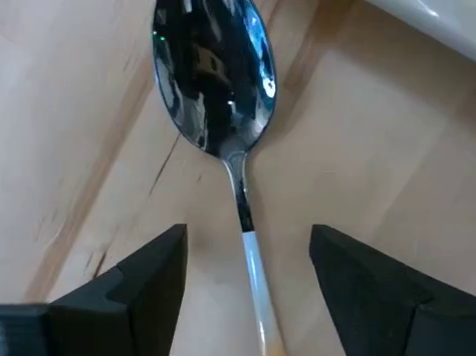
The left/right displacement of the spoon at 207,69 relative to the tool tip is 15 mm left.
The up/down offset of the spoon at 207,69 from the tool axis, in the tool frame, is 54 mm up.
